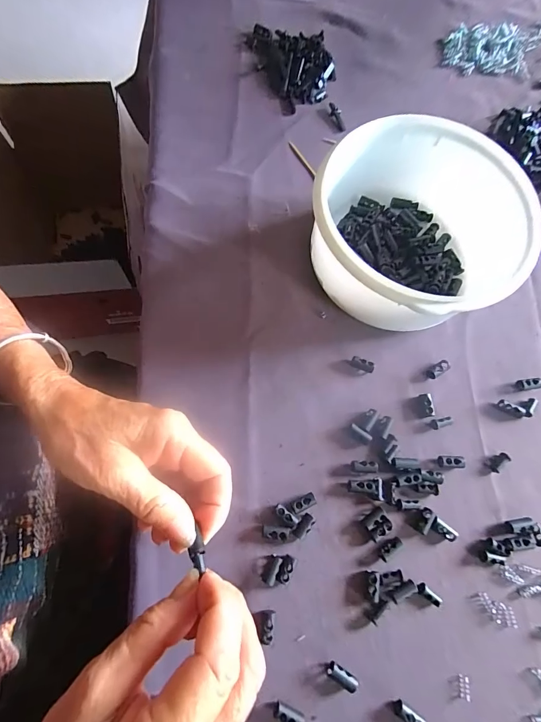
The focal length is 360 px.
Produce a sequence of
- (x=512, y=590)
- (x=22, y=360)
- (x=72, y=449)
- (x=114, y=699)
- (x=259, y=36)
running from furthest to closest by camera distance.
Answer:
(x=259, y=36) > (x=512, y=590) > (x=22, y=360) > (x=72, y=449) > (x=114, y=699)

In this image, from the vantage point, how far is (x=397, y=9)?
421mm

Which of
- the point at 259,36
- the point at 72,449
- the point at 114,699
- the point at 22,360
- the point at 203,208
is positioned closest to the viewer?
the point at 114,699

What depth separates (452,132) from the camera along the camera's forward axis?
0.292 metres

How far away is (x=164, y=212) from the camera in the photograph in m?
0.328

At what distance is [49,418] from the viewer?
19.0cm

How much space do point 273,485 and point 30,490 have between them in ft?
0.585

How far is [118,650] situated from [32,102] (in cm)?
86.2

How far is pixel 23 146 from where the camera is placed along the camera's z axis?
2.383ft

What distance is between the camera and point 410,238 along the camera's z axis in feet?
1.076

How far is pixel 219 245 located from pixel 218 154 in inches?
4.03

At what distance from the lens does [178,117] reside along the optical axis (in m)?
0.365

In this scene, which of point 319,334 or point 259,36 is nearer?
point 319,334

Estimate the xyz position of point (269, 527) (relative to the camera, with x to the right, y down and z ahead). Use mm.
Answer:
(-1, 119, 256)

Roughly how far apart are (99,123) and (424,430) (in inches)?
31.54

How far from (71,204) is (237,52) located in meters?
0.635

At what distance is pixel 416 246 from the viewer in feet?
1.073

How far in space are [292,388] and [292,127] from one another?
272 mm

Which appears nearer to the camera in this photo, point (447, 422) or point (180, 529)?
point (180, 529)

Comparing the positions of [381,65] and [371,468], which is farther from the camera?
[381,65]

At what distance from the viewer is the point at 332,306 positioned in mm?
318

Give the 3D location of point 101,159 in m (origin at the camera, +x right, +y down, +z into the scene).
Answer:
(-0.365, -0.432, 0.776)

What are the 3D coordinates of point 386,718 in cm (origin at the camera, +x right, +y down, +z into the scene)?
(7.3, 22.7, 22.8)
